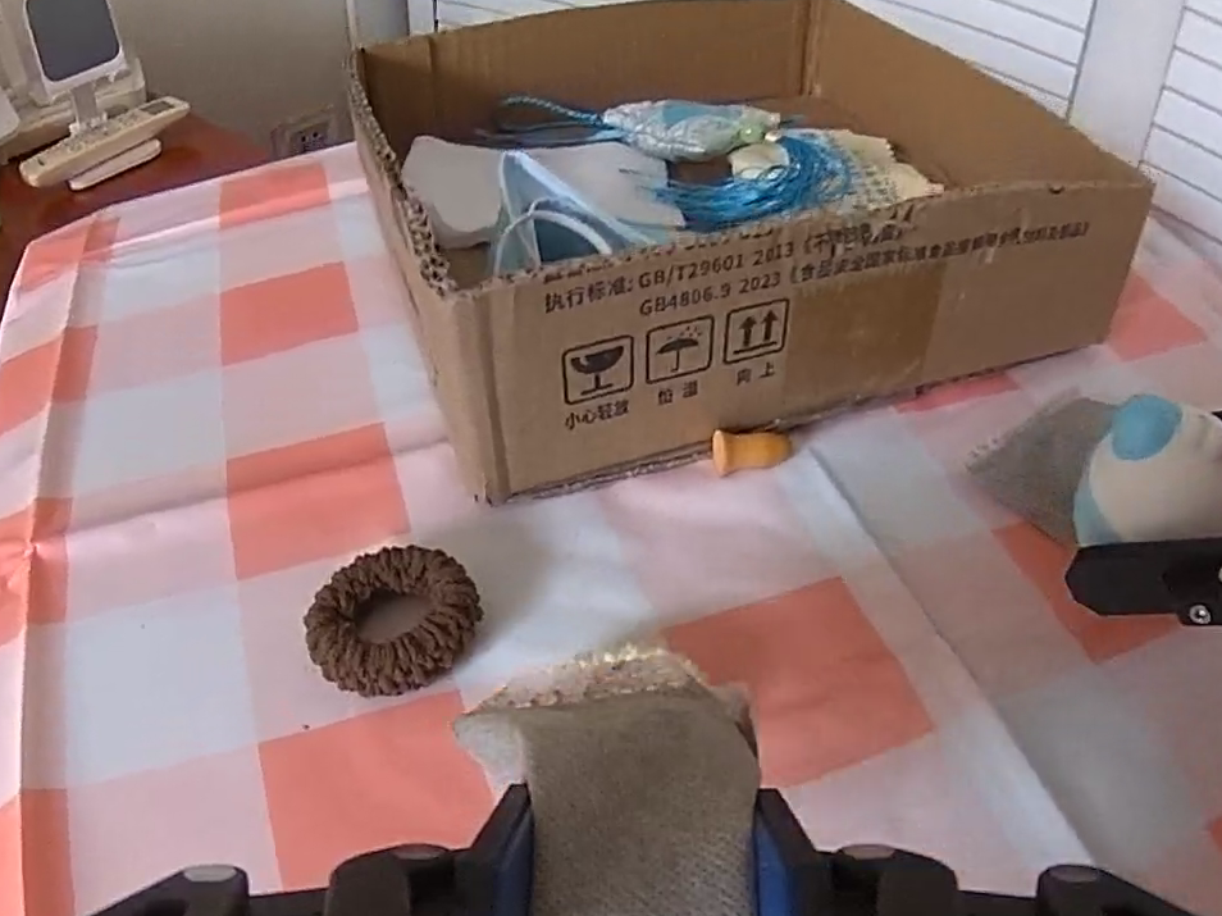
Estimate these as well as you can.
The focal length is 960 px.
When a scanner sweeps this picture from top to bottom, does it reach the brown scrunchie at [411, 661] later than the round plush toy at [1166, 470]?
a) no b) yes
b)

With only rightward moves allowed in the camera's view, which of the brown scrunchie at [411, 661] or the round plush toy at [1166, 470] should be moved to close the gap between them?
a) the round plush toy b) the brown scrunchie
b)

If the camera turned away from the brown scrunchie at [411, 661] by mistake, from which edge of the view would the brown scrunchie at [411, 661] leave, right or left?
a) right b) left
b)

